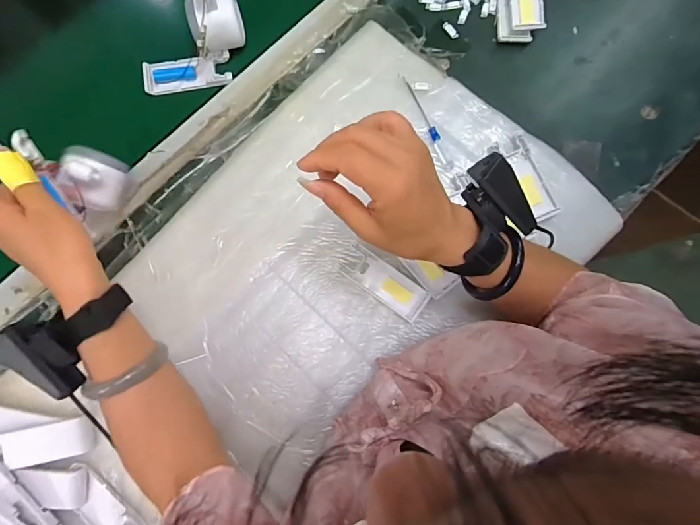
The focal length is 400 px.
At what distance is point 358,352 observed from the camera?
1.452ft

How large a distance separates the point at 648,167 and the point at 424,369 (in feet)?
1.26

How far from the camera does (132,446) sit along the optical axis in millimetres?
340

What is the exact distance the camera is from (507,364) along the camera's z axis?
29.6 cm

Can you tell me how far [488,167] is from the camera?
1.021 feet

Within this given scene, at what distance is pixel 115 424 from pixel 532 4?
638mm

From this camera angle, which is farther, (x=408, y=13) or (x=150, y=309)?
(x=408, y=13)

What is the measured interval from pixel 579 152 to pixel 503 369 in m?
0.33

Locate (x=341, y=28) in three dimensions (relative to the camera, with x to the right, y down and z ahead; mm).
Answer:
(-10, -286, 488)

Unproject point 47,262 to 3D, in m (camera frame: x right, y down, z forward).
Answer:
(-0.235, 0.000, 0.311)

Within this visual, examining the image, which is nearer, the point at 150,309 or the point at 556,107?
the point at 150,309

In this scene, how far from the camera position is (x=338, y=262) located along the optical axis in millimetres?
454

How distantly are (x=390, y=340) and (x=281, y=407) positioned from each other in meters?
0.14

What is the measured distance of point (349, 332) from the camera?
1.460ft

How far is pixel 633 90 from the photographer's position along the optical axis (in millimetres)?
494

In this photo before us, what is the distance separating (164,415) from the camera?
1.183 feet

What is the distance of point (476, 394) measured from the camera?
303mm

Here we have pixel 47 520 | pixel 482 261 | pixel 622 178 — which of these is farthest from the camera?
pixel 622 178

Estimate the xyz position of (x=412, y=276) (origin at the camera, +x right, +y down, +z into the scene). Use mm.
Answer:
(69, 16, 444)

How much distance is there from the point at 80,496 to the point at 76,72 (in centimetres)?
68.2

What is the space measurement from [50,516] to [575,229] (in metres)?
0.64

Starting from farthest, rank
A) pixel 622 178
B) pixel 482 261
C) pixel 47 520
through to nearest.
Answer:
pixel 622 178, pixel 47 520, pixel 482 261

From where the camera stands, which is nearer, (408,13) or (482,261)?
(482,261)
